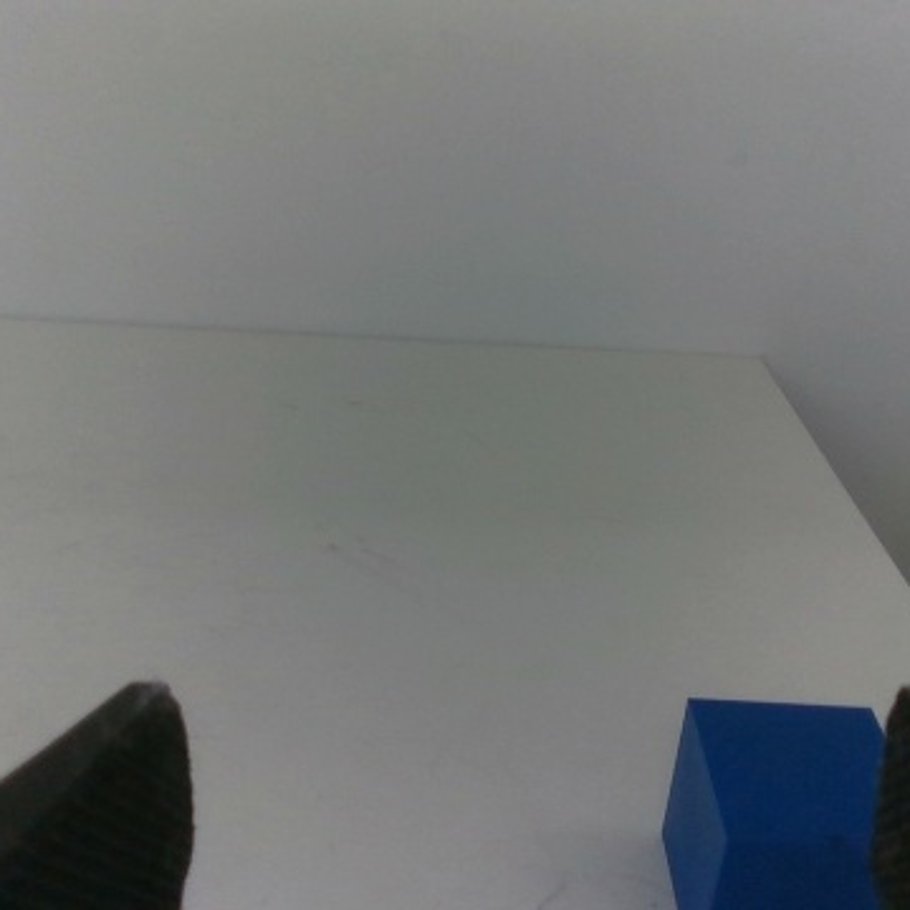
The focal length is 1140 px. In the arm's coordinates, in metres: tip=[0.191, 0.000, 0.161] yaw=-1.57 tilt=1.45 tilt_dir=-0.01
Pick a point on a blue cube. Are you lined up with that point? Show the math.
Blue cube: at (769, 807)
Where the gripper would land if lowered vertically: below the picture
Offset right in the picture ≈ 0.072 m
Offset up in the picture ≈ 0.110 m
Picture right, in the arm's axes = (cos(yaw), sin(yaw)) = (cos(-1.57), sin(-1.57)) = (0.001, -1.000)
Picture up, in the arm's axes = (-sin(yaw), cos(yaw)) = (1.000, 0.001)
Move = offset right · picture right + offset up · picture up = 0.072 · (0.001, -1.000) + 0.110 · (1.000, 0.001) = (0.110, -0.072) m
Goal = tip + move = (0.191, 0.000) + (0.110, -0.072) = (0.301, -0.072) m
Length of the move = √(0.110² + (-0.072)²) = 0.131 m
Lined up (within 0.02 m)? 0.131 ≥ 0.02, so no
